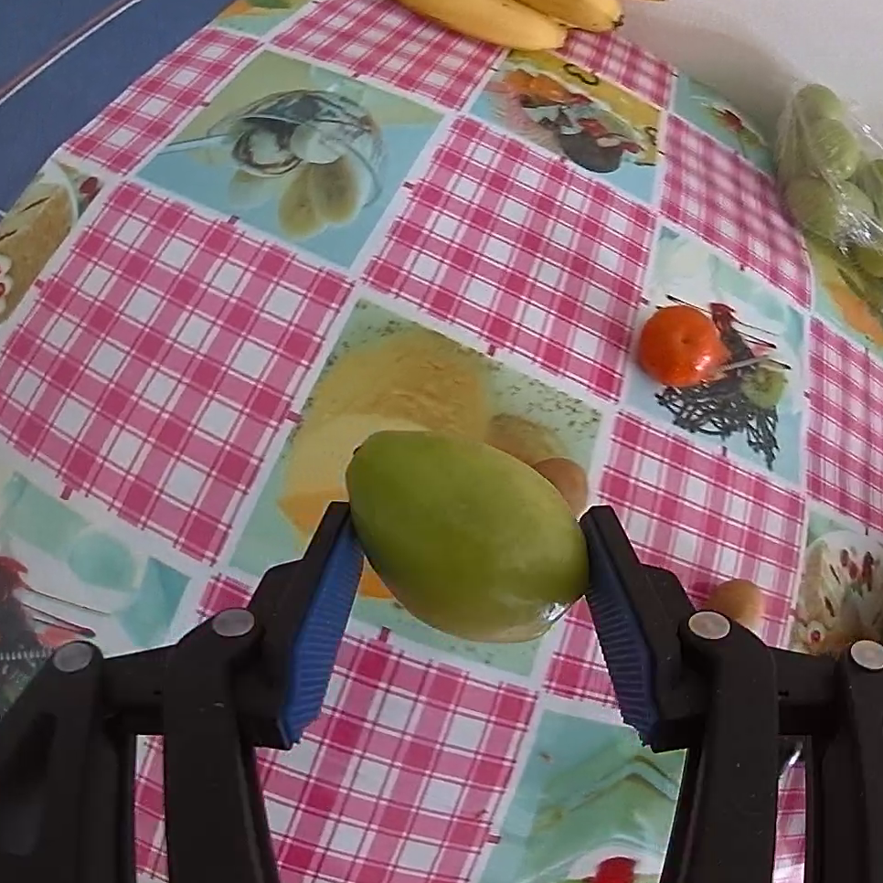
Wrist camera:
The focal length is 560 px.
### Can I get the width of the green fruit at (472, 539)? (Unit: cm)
Maybe 3.6 cm.

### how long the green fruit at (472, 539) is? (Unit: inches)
It's about 2.0 in long.

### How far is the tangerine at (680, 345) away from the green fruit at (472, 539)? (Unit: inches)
Just about 6.7 in.

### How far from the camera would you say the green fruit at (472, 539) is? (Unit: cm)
Approximately 9.6 cm.

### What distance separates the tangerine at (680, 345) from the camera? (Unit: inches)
Depth: 9.1 in.

